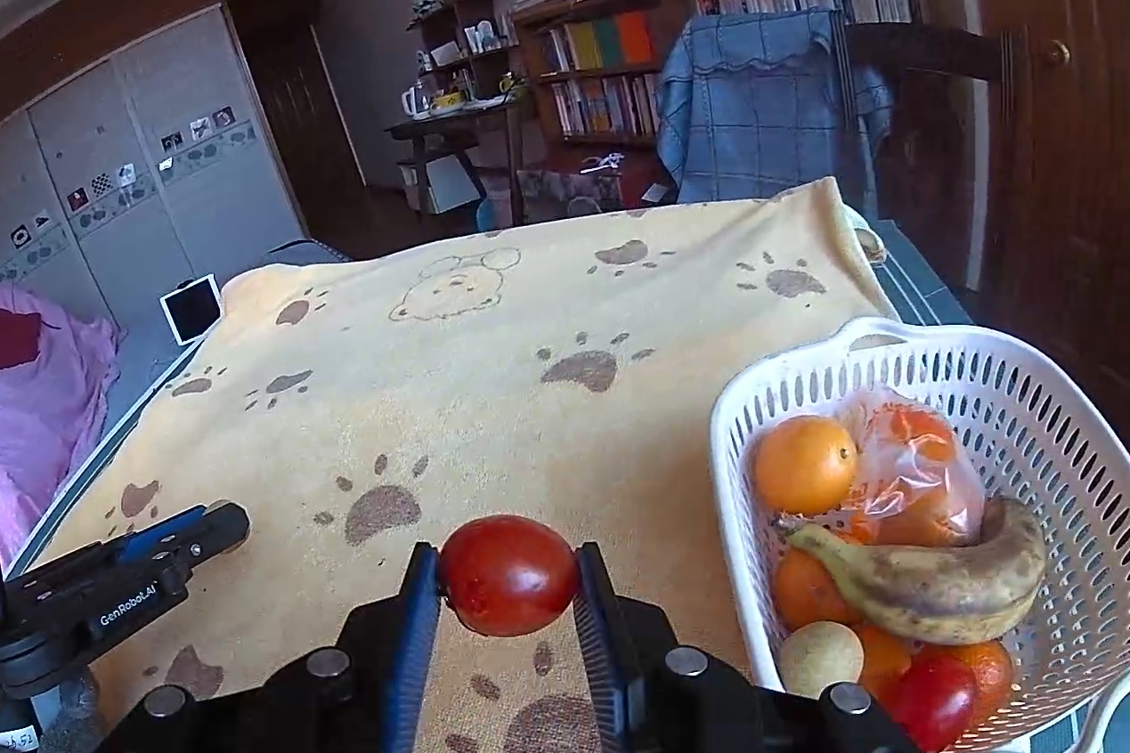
Operator: Okay, the red tomato at x=505, y=569 versus the orange fruit at x=807, y=460: which one's closer to the camera?
Robot: The red tomato is closer.
Operator: Let's figure out how wide the red tomato at x=505, y=569 is. Roughly is fine.
Robot: roughly 3 cm
Operator: please estimate depth for the small tan round fruit at x=821, y=653
Roughly is fine.
Robot: Looks like 12 cm.
